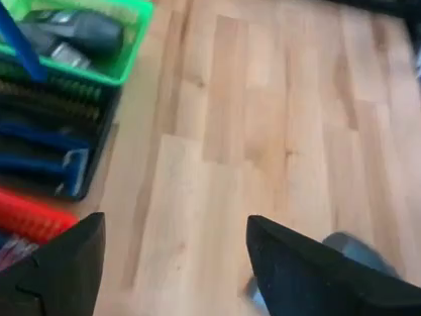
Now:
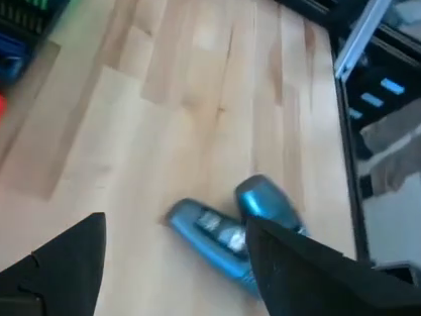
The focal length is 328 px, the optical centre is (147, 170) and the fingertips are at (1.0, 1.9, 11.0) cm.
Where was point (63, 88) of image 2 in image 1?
[127, 169]
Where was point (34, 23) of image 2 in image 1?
[92, 110]
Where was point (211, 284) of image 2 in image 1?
out of view
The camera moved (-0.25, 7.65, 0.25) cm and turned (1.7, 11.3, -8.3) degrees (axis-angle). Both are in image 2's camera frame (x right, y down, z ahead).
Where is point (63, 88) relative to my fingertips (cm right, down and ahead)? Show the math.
In image 1: (127, 169)
Lens distortion: small
Corrected for the turn = (127, 169) rotated by (-1.7, -11.3, 8.3) degrees = (60, 171)
Shift in y = 171 - 88 = 83 px
Pixels from centre = 171 - 170 = 1 px
Depth = (focal length * move down - pixels from centre * move ahead) / shift = (328 * 7.65 - 1 * 0.25) / 83 = (2509.2 - 0.25) / 83 = 2508.95 / 83 = 30.2 cm
Right of the camera = (x - centre x) * depth / focal length = (63 - 147) * 30.2 / 328 = -7.7 cm
Down from the camera = (y - centre y) * depth / focal length = (88 - 170) * 30.2 / 328 = -7.6 cm
From the fingertips = (right, down, depth) - fingertips = (-7.7, -7.6, 30.2) - (1.0, 1.9, 11.0) = (-8.7, -9.5, 19.2) cm
If I closed now, would that point be between the fingertips? no
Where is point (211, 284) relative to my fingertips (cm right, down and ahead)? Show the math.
In image 1: out of view, so can't triangulate
Depth by eye: about 27.4 cm
Right of the camera = (x - centre x) * depth / focal length = (211 - 147) * 27.4 / 328 = 5.3 cm
Down from the camera = (y - centre y) * depth / focal length = (284 - 170) * 27.4 / 328 = 9.5 cm
From the fingertips = (right, down, depth) - fingertips = (5.3, 9.5, 27.4) - (1.0, 1.9, 11.0) = (4.3, 7.6, 16.4) cm
If I closed now, would that point be between the fingertips? no
